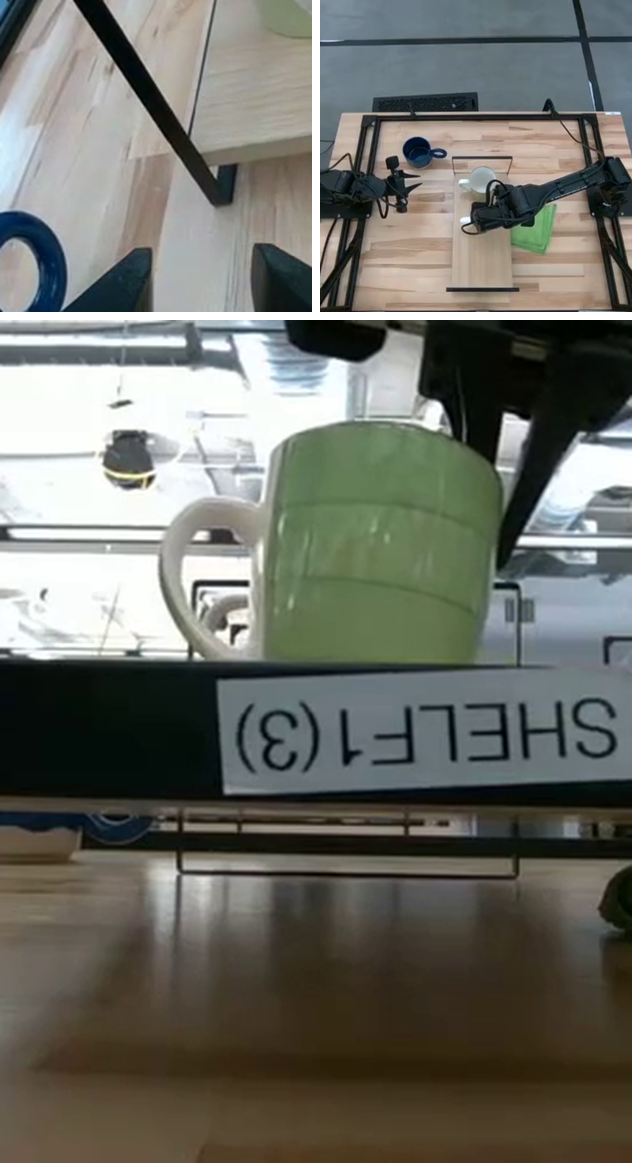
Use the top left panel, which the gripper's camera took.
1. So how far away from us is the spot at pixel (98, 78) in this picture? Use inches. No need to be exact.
It's roughly 17 in from the lens.
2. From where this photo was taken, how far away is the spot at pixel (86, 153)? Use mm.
About 368 mm from the camera.
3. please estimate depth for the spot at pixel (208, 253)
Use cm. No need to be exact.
About 27 cm from the camera.
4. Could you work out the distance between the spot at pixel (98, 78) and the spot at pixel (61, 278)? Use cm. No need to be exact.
Somewhere around 20 cm.
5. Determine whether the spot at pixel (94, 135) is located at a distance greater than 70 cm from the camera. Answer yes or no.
No
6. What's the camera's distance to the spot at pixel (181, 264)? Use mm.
Roughly 269 mm from the viewpoint.
